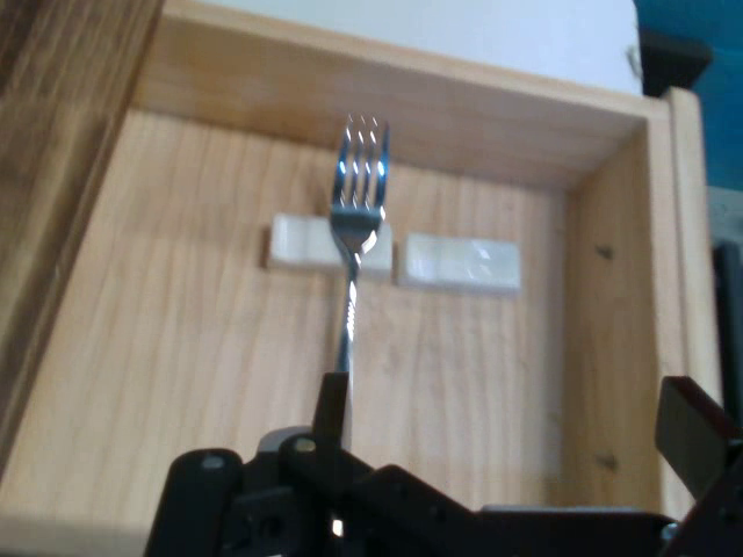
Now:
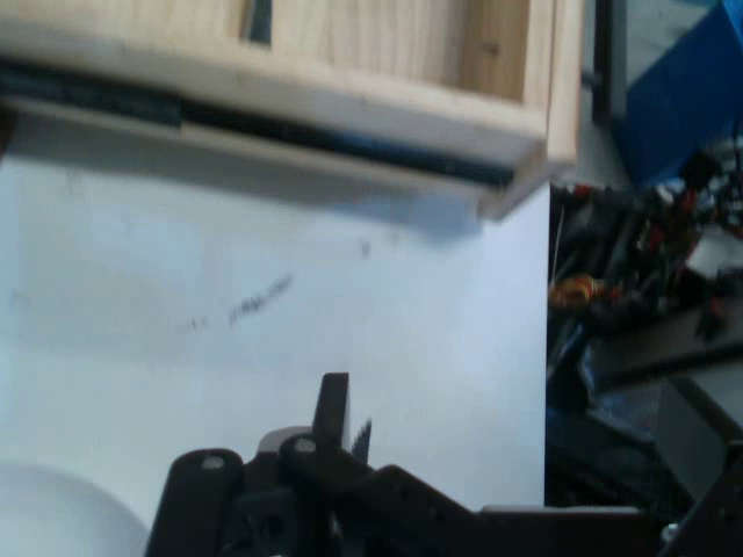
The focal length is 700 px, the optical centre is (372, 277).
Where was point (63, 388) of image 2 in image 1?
out of view
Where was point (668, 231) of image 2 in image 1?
out of view
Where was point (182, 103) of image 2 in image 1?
out of view
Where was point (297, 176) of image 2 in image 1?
out of view
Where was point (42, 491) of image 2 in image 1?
out of view
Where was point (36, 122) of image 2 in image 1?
out of view
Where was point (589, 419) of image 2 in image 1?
out of view
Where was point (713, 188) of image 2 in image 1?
out of view
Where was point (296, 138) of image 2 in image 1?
out of view
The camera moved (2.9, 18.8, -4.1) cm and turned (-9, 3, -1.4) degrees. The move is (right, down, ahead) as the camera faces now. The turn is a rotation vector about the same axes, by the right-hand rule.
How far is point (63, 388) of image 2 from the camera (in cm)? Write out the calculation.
Same point in image 1: out of view, so can't triangulate
Depth by eye ≈ 36.3 cm
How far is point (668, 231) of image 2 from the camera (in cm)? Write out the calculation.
Same point in image 1: out of view, so can't triangulate
Depth by eye ≈ 73.1 cm
